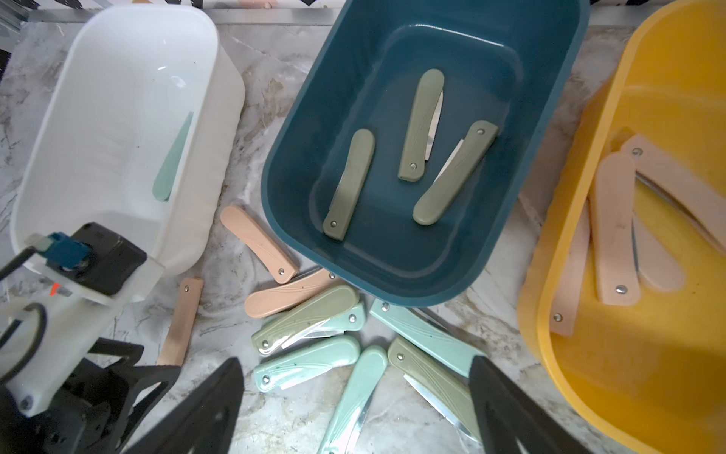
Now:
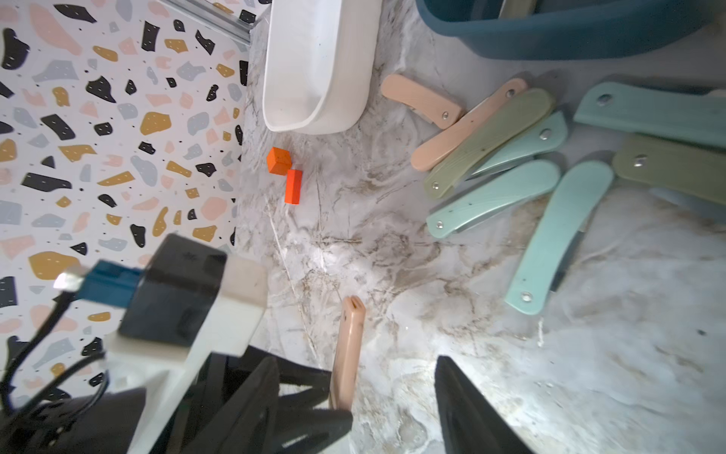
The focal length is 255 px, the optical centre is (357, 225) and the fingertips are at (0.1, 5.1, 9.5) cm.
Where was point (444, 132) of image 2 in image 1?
[279, 288]
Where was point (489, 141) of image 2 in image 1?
[314, 318]
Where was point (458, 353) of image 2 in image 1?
out of view
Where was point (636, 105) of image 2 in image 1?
[400, 318]
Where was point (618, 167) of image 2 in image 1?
[389, 357]
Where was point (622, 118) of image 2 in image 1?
[393, 323]
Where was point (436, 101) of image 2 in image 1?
[273, 255]
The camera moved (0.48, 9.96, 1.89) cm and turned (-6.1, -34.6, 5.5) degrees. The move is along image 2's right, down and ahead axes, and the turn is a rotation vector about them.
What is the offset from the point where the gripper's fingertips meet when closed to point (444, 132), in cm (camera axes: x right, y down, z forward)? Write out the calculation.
In image 1: (279, 288)
Lens distortion: small, but non-square pixels can throw off triangulation
Estimated depth ≈ 21.2 cm
Right of the camera ≈ 7.2 cm
Down from the camera ≈ -7.2 cm
Offset = (right, down, depth) - fingertips = (7.2, -7.2, 21.2) - (0.1, 5.1, 9.5) = (7.1, -12.3, 11.7) cm
If I closed now, would that point be between the fingertips? no
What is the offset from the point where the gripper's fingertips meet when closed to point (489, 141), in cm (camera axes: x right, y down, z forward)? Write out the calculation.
In image 1: (314, 318)
Lens distortion: small, but non-square pixels can throw off triangulation
Estimated depth ≈ 17.8 cm
Right of the camera ≈ 9.2 cm
Down from the camera ≈ -5.5 cm
Offset = (right, down, depth) - fingertips = (9.2, -5.5, 17.8) - (0.1, 5.1, 9.5) = (9.1, -10.6, 8.3) cm
If I closed now, would that point be between the fingertips? no
